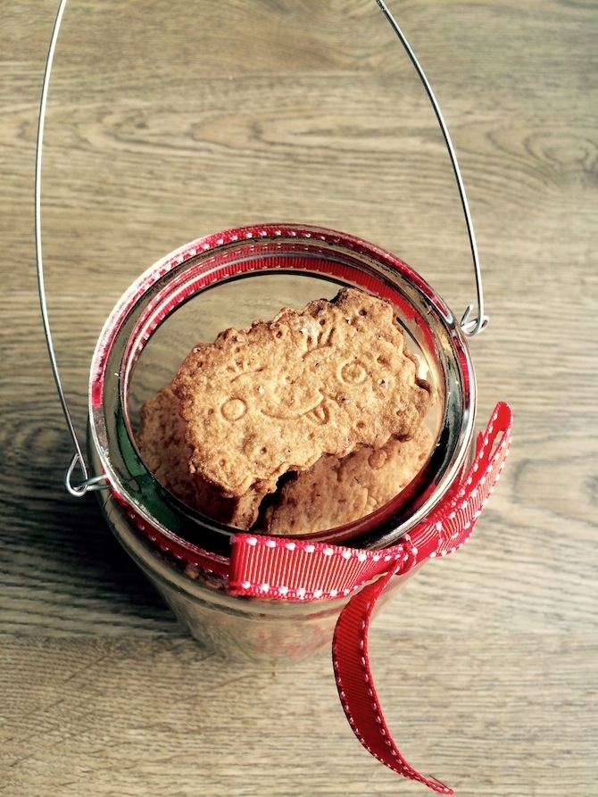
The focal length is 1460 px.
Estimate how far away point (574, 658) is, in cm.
45.6
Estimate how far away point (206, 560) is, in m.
0.359
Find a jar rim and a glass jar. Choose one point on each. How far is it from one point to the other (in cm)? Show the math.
Jar rim: at (247, 264), depth ≈ 39.9 cm
Glass jar: at (160, 352), depth ≈ 40.7 cm
Difference across the image ≈ 3.4 cm
Depth difference = 40.7 - 39.9 = 0.8 cm
Straight-line distance = √(difference across the image² + depth difference²) = √(3.4² + 0.8²) = 3.5 cm
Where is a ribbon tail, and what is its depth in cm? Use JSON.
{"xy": [364, 684], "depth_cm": 37.8}
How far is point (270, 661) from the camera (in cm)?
44.4
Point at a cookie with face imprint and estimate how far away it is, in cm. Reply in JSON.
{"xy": [298, 392], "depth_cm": 36.6}
